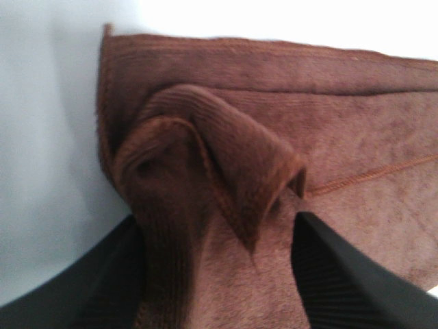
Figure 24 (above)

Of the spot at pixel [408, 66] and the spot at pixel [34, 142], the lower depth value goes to the spot at pixel [34, 142].
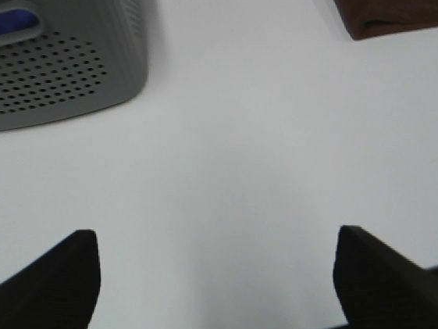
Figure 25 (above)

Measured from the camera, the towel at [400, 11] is 46.9 centimeters away.
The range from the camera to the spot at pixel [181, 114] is 43.1 centimeters.
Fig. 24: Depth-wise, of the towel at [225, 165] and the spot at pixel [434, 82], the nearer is the towel at [225, 165].
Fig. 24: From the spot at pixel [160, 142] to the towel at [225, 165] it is 2.4 centimeters.
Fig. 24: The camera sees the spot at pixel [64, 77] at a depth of 10.7 centimeters.
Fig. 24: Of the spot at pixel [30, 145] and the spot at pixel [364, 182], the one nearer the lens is the spot at pixel [30, 145].
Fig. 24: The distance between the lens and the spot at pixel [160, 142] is 11.0 centimeters.
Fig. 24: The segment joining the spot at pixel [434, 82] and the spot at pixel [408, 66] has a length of 2.9 centimeters.
